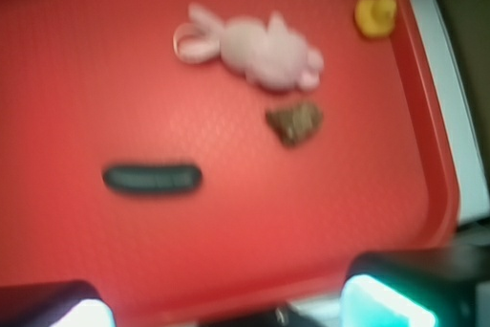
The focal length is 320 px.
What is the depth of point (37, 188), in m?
0.250
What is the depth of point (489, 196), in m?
0.264
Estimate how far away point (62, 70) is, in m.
0.252
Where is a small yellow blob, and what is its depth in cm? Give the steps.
Pixel: (374, 13)
Edge pixels: (354, 15), (394, 15)
Apparent span = 394 − 354 = 40 px
True span ≈ 3.1 cm
Depth = focal length × true span ÷ apparent span = 320 × 3.1 ÷ 40 = 24.8 cm
